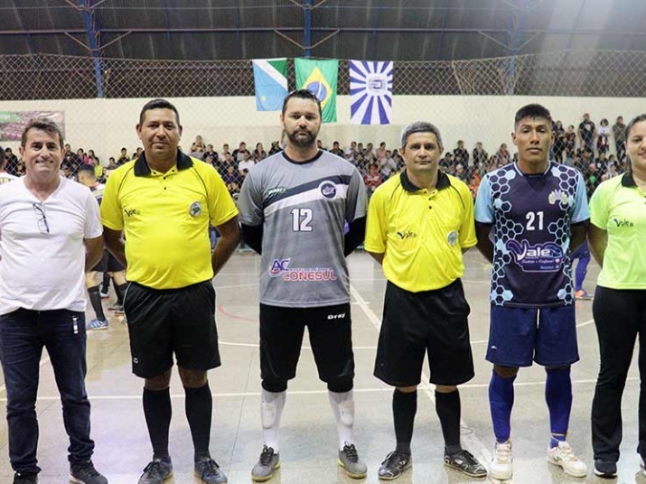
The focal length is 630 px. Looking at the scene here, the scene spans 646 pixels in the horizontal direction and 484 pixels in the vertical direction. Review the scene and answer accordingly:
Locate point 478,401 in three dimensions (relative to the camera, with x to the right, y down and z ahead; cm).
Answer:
(118, 121, 477)

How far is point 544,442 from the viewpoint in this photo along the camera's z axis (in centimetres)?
397

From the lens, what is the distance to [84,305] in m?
3.58

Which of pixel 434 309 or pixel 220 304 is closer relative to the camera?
pixel 434 309

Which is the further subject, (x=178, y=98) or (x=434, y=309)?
(x=178, y=98)

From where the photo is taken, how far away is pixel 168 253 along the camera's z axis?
3380 mm

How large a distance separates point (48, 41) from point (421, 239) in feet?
68.0

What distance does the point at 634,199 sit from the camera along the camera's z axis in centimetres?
344

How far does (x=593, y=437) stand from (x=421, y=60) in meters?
19.0

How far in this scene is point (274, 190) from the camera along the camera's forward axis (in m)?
3.49

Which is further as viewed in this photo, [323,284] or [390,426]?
[390,426]

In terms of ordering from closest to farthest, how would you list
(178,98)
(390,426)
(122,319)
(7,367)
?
(7,367), (390,426), (122,319), (178,98)

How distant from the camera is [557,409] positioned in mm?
3633

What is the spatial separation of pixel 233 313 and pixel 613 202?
5.70 m

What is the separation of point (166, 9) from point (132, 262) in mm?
18401

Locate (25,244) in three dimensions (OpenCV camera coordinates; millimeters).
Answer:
(-1555, 12, 3346)

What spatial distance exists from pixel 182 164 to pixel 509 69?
14956mm

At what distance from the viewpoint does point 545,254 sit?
11.2 feet

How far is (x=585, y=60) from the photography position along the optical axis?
18538 mm

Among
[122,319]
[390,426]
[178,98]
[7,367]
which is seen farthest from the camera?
[178,98]

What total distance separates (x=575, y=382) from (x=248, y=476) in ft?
9.72

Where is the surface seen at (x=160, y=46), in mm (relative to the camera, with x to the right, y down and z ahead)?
(-5322, -6407, 20814)

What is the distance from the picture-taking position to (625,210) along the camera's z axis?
343 centimetres
